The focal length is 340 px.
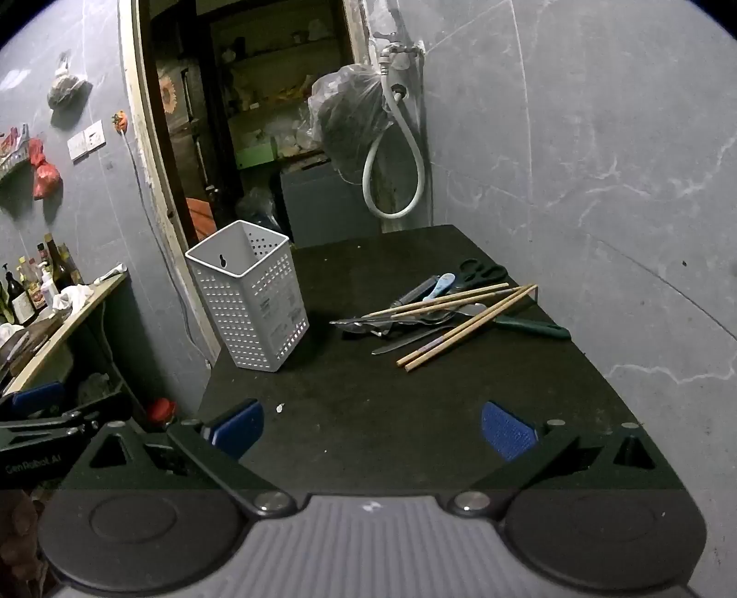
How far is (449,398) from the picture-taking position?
355 millimetres

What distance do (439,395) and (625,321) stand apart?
21.7 centimetres

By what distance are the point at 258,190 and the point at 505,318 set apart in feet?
6.35

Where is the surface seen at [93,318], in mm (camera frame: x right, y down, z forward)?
(-1020, -10, 943)

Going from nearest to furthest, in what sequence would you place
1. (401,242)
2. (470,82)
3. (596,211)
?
(596,211), (470,82), (401,242)

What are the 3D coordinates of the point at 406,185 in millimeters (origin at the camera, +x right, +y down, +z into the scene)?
(104, -414, 986)

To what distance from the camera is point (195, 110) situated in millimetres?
1395

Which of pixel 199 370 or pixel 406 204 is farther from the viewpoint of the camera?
pixel 199 370

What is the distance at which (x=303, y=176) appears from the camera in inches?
51.19

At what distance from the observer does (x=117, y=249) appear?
96.4 centimetres

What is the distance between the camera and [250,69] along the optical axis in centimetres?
168.3

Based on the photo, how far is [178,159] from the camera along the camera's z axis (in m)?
1.52

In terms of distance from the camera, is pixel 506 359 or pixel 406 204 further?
pixel 406 204

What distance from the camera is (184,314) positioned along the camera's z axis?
1141 millimetres

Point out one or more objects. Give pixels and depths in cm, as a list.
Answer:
- dark desk [368, 404]: 36.4 cm

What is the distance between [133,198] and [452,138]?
1.01 m

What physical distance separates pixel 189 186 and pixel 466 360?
72.52 inches

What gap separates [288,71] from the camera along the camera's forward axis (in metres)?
1.73
